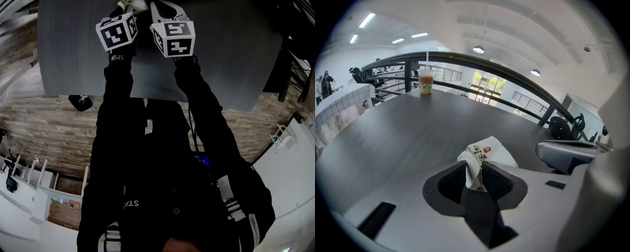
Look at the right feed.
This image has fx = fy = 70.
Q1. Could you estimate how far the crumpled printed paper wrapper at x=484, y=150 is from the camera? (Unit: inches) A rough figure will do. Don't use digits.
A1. five inches

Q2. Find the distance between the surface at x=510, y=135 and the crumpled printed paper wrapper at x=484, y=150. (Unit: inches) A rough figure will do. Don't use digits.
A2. six inches

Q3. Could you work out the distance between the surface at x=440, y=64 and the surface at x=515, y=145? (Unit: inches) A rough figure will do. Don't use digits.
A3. two hundred thirty-one inches

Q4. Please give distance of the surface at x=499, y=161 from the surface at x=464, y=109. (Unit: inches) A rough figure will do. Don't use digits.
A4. ten inches

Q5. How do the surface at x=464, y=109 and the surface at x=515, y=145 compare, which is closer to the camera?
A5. the surface at x=515, y=145

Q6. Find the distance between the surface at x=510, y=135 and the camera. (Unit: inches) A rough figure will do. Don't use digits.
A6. ten inches

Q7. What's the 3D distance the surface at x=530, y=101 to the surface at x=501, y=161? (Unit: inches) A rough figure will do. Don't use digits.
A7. two hundred forty-nine inches

